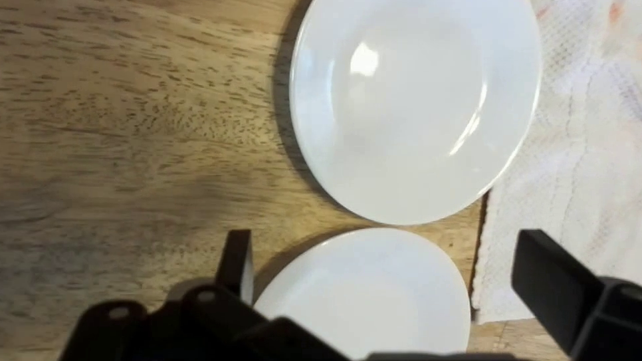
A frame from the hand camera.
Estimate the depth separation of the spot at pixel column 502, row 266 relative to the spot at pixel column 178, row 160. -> 10.2cm.
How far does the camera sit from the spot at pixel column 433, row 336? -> 35.0cm.
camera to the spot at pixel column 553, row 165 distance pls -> 36.1cm.
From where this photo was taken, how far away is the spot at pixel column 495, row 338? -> 38.8cm.
